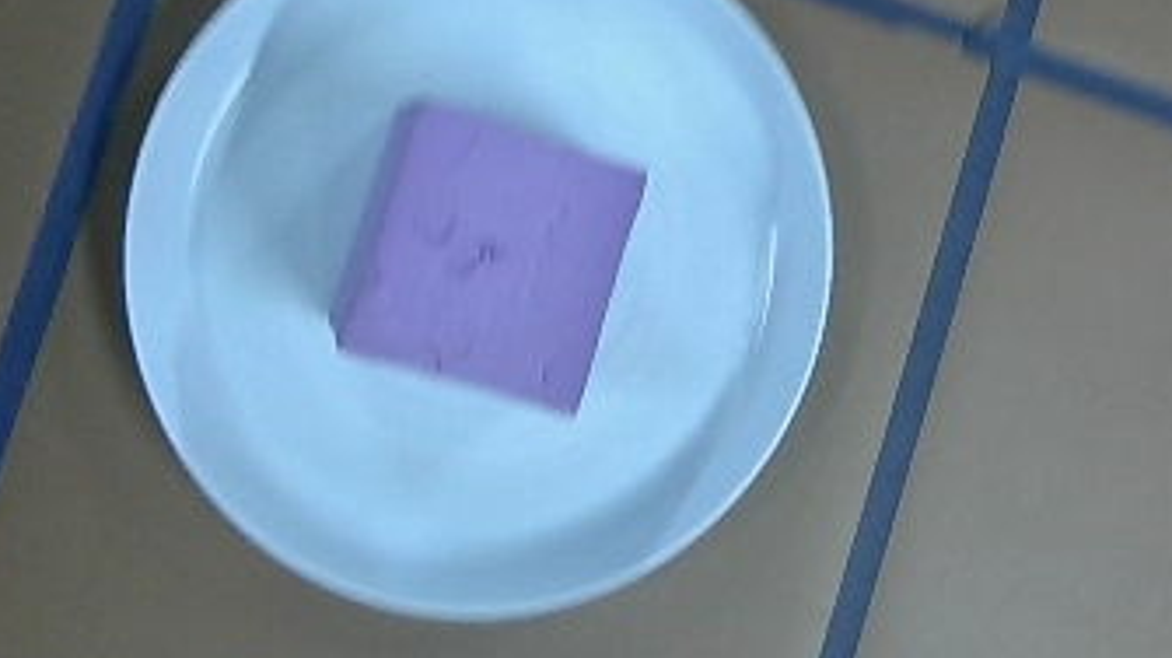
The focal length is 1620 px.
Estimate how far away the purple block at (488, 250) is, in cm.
37.4
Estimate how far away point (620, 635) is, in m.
0.451
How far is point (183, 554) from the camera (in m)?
0.425
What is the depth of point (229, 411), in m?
0.421
